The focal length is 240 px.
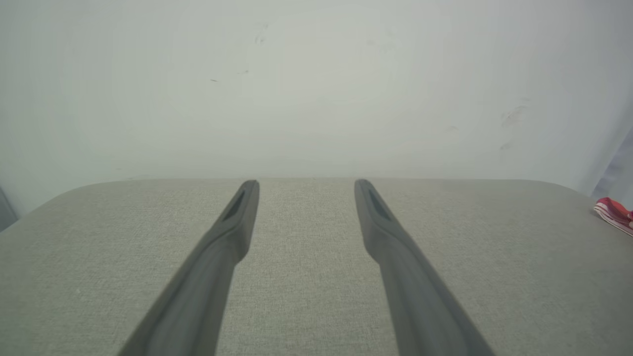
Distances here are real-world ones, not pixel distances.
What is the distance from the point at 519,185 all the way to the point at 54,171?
1.139 m

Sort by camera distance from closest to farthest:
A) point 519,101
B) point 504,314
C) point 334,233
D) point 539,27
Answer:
point 504,314, point 334,233, point 539,27, point 519,101

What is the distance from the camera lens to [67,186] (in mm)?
632

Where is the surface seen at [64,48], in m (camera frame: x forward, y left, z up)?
(0.494, 0.546, 0.261)

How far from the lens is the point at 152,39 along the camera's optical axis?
1.671 feet

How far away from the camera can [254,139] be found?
63.2 cm

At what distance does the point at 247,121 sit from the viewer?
61.0cm

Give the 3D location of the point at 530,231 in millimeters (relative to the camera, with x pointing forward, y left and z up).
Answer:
(355, -324, -94)

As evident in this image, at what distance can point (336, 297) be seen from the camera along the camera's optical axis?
0.787ft

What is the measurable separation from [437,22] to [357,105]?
0.267 meters

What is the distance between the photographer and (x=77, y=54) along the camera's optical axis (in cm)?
50.3

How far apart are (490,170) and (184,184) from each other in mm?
880

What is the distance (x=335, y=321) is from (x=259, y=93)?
0.510 metres

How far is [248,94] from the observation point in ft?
1.913

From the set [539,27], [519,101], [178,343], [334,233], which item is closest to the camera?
[178,343]

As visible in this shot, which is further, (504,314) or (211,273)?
(504,314)

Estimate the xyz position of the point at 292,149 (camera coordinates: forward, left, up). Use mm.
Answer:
(657, 62, 53)

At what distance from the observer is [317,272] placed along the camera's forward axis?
0.265 metres

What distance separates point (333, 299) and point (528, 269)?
24.7cm

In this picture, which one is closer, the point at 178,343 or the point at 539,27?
the point at 178,343

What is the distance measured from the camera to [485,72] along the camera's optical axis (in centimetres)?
63.3

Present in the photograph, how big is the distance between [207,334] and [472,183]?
1.885 feet

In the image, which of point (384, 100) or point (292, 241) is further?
point (384, 100)
